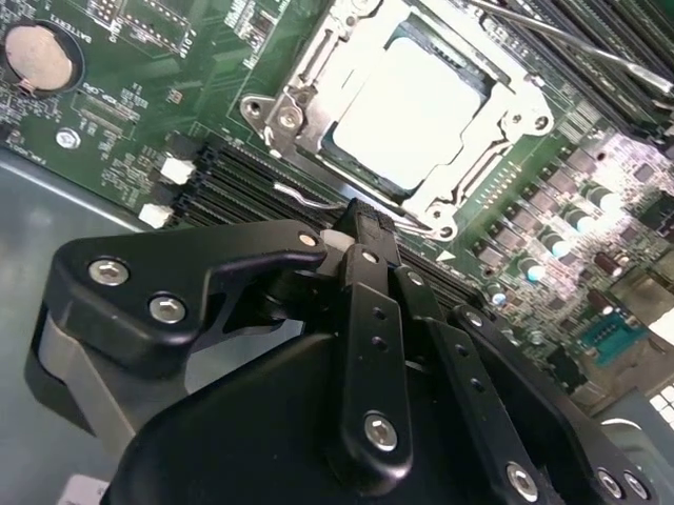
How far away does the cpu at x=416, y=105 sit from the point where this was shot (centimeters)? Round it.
Roughly 15 centimeters.
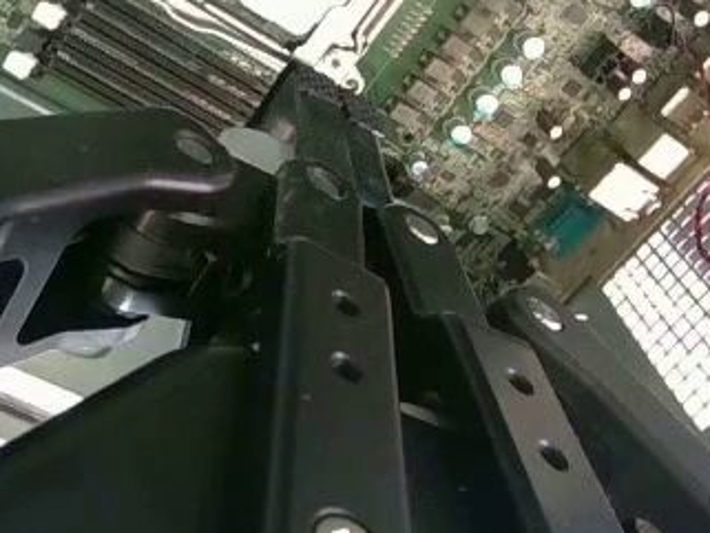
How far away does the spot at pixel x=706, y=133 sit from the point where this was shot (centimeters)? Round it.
Roughly 34 centimeters.
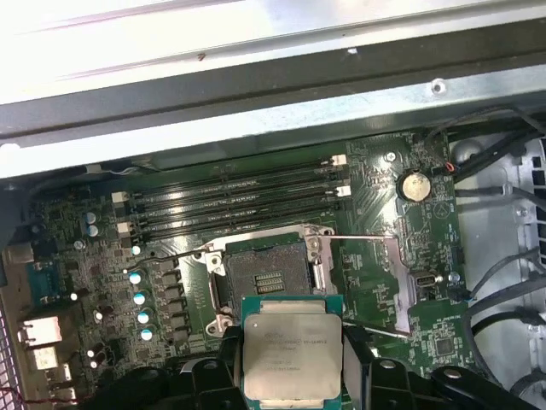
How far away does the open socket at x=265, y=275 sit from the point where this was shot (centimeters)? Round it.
Roughly 24 centimeters.
